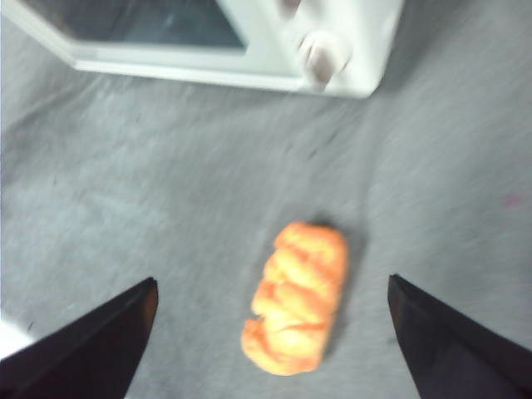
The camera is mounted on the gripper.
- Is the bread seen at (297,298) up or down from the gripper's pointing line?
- Down
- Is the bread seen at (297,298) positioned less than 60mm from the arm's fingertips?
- No
